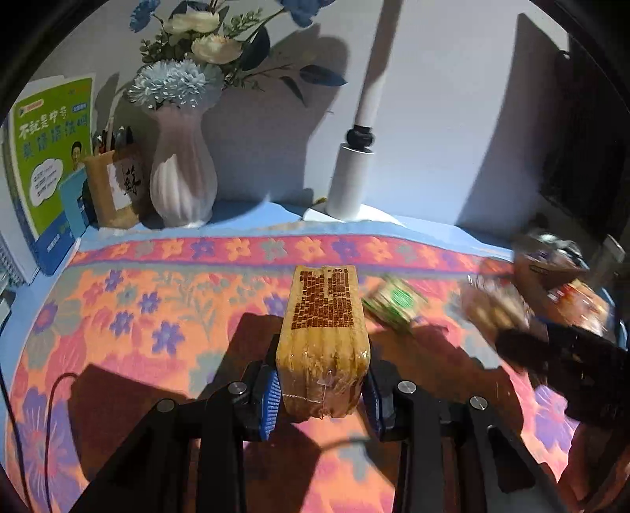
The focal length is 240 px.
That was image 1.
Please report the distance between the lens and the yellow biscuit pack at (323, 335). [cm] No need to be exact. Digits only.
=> 10
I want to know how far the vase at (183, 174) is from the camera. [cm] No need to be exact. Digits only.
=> 23
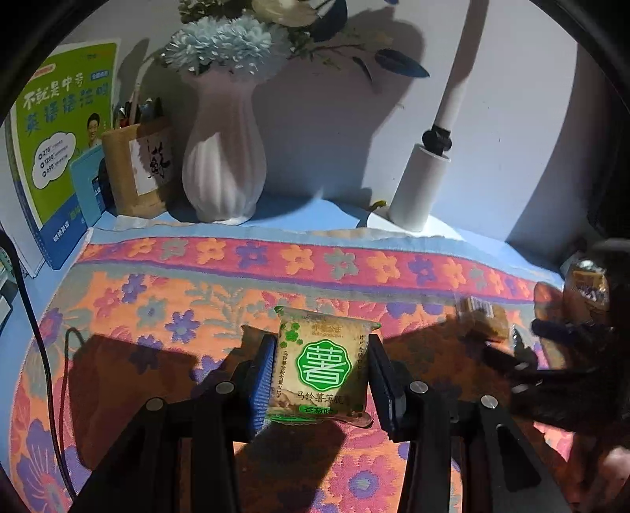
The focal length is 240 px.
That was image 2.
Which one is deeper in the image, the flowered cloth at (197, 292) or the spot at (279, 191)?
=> spot at (279, 191)
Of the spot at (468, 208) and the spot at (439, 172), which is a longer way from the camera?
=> spot at (468, 208)
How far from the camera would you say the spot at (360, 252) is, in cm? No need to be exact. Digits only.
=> 21
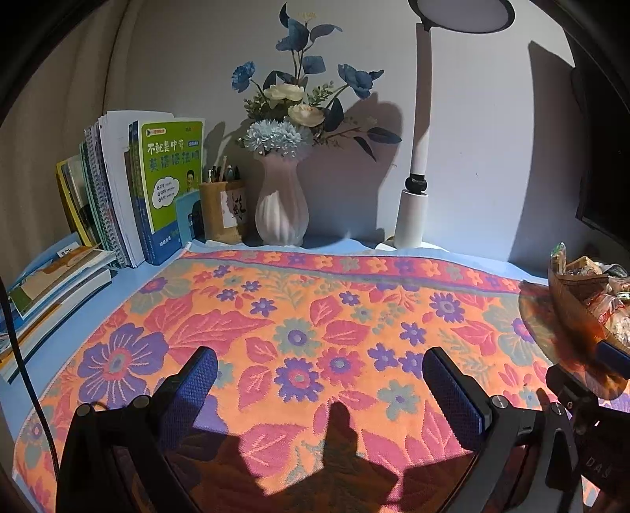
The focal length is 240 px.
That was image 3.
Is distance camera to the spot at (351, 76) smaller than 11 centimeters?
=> no
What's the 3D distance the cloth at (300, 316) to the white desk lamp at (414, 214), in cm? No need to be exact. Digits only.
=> 25
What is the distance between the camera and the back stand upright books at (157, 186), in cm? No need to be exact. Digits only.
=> 33
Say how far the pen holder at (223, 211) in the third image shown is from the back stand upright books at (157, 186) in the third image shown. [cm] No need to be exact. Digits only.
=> 13
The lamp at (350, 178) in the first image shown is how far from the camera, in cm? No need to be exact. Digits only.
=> 29
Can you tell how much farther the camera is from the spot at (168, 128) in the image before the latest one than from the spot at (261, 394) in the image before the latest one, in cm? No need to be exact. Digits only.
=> 13
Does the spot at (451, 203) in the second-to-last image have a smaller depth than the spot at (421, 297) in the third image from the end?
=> no
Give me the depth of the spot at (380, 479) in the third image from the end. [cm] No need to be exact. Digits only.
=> 11
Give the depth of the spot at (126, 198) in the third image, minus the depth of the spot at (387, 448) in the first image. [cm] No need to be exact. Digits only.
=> 18
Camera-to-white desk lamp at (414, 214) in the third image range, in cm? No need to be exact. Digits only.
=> 36
